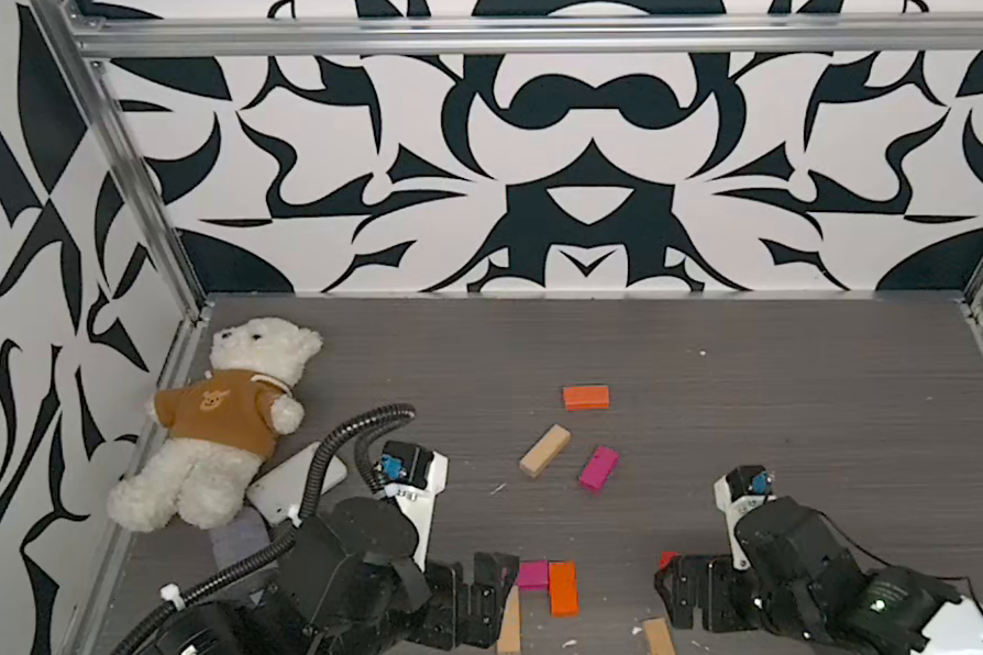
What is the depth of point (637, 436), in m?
1.097
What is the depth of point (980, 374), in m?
1.184
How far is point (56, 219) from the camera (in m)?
0.950
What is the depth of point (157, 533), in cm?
94.7
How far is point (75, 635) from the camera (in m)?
0.959
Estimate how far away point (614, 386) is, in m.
1.108
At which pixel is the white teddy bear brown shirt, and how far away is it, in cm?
(217, 424), 99.7 cm
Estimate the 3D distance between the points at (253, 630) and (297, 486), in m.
0.515
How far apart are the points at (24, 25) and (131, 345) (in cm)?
40.2
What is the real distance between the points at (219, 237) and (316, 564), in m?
0.847
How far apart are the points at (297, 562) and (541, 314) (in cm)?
81.6
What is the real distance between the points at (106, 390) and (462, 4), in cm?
63.5
